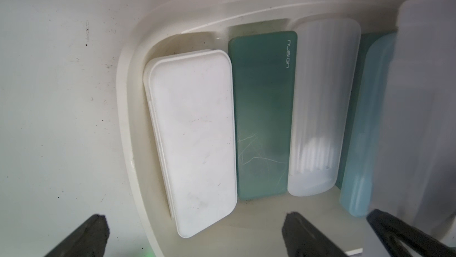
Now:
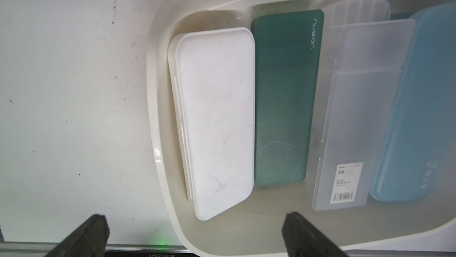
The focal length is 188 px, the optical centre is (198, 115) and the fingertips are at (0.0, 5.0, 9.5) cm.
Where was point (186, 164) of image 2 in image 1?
[166, 184]
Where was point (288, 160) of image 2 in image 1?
[270, 174]
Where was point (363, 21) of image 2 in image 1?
[335, 41]
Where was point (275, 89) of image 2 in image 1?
[254, 107]
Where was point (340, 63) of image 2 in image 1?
[314, 82]
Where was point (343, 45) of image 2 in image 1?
[316, 65]
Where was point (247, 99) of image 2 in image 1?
[226, 119]
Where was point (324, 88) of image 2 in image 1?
[301, 105]
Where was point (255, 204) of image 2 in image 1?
[240, 218]
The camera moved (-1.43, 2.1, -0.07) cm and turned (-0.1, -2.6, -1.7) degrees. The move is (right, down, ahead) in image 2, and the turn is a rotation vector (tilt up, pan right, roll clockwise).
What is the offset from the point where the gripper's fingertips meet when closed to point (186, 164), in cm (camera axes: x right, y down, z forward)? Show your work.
Same point in image 1: (166, 184)
Lens distortion: small
Without the rotation = (166, 184) rotated by (0.1, 2.6, 1.7) degrees = (173, 182)
Shift in y = 182 - 164 = 18 px
Pixels from centre = 182 - 115 = 67 px
Depth = (focal length * move down - pixels from centre * move ahead) / shift = (188 * 2.1 - 67 * (-0.07)) / 18 = (394.8 - (-4.69)) / 18 = 399.49 / 18 = 22.2 cm
Right of the camera ~ -1.4 cm
Down from the camera ~ 5.3 cm
Offset = (right, down, depth) - fingertips = (-1.4, 5.3, 22.2) - (0.0, 5.0, 9.5) = (-1.4, 0.3, 12.7) cm
Would closing now pinch that exact spot? no
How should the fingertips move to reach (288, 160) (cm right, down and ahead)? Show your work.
Same point in image 1: (270, 174)
Lens distortion: small, but non-square pixels can throw off triangulation
Depth ~ 24.5 cm
Right of the camera ~ 11.8 cm
Down from the camera ~ 5.5 cm
Offset = (right, down, depth) - fingertips = (11.8, 5.5, 24.5) - (0.0, 5.0, 9.5) = (11.8, 0.5, 15.0) cm
Would closing now pinch that exact spot? no
